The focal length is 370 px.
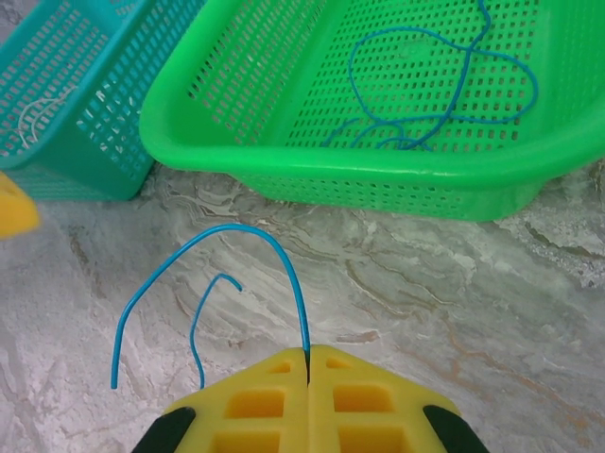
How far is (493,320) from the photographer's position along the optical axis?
18.6cm

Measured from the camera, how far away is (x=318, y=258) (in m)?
0.24

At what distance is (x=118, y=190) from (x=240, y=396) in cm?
32.0

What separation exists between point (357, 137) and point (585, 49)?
0.449ft

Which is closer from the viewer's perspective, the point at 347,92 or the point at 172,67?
the point at 172,67

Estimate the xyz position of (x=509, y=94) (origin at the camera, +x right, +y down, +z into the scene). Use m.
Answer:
(0.137, -0.088, 0.244)

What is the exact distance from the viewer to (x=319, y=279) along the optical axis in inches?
9.31

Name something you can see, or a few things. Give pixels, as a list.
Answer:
- blue cable [237, 227]

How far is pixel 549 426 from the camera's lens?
0.516 ft

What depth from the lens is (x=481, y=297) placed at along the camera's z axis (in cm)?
19.3

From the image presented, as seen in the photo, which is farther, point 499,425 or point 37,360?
point 37,360

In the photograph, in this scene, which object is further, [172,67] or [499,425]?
[172,67]

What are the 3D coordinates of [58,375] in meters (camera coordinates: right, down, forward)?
(-0.192, 0.116, 0.285)

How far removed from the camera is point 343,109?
0.30 m

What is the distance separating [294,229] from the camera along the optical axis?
264 millimetres

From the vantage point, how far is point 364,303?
0.22 meters

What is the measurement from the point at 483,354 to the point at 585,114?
0.12 metres

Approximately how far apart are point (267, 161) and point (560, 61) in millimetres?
199
